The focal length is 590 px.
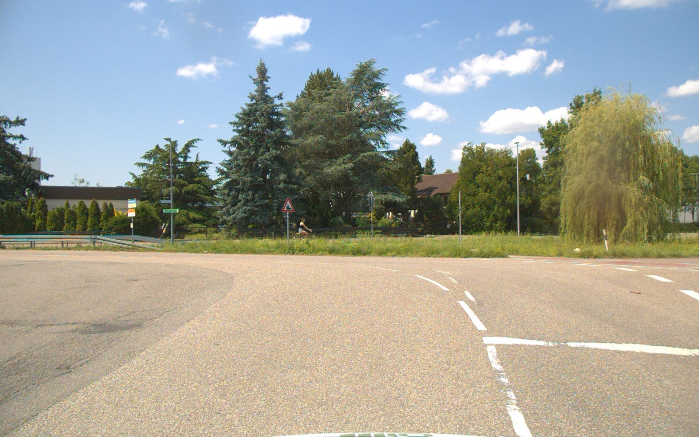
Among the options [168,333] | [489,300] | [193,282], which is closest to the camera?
[168,333]

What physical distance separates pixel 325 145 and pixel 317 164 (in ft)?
8.59

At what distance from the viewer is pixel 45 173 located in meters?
49.7

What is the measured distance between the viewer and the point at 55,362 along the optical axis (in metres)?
6.41

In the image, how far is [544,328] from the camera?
8053 mm

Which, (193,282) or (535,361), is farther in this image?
(193,282)

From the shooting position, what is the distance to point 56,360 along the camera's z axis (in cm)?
646

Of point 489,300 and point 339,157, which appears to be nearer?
point 489,300

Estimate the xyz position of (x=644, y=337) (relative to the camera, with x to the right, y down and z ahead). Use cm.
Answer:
(370, 150, 751)

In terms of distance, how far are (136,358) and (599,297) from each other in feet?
27.3

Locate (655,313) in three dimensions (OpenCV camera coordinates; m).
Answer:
(4.79, 1.50, 9.37)

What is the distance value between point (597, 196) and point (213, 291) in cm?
2955

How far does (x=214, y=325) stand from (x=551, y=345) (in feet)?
14.6

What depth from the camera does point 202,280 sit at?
547 inches

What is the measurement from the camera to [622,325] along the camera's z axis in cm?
839

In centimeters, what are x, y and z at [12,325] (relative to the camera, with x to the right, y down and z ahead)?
(-499, 154, 856)

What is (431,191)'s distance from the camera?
67.6 meters

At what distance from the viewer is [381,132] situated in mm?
55497

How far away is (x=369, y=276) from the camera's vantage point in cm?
1462

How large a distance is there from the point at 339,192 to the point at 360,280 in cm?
4634

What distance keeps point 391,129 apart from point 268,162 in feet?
54.3

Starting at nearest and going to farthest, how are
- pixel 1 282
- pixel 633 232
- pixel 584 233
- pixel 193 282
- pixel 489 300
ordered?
pixel 489 300 < pixel 193 282 < pixel 1 282 < pixel 633 232 < pixel 584 233

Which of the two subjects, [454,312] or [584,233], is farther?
[584,233]
